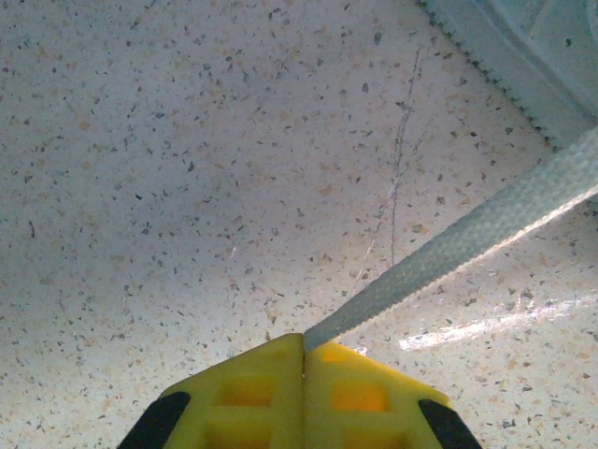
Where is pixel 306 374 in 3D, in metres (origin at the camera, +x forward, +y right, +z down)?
(0.071, 0.002, 0.029)

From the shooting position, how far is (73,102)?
0.160 metres

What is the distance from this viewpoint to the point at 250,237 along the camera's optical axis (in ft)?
0.518

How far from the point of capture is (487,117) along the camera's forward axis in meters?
0.138

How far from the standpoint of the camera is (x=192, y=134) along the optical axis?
0.508ft

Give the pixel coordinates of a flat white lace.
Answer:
(467, 234)

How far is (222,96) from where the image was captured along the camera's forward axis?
0.151m

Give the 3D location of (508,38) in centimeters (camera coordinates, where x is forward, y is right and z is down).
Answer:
(10.7, 6.3, -5.5)

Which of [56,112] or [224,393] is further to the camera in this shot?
[56,112]

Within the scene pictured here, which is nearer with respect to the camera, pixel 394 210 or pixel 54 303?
pixel 394 210

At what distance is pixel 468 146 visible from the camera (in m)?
0.141

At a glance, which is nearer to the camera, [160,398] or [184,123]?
[160,398]

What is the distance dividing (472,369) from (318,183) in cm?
10.2

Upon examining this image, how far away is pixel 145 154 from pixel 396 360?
0.142m

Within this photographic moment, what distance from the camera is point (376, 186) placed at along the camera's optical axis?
0.148 meters

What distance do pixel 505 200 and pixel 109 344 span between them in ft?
0.596

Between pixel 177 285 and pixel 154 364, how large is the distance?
4.2cm

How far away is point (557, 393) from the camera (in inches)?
5.87
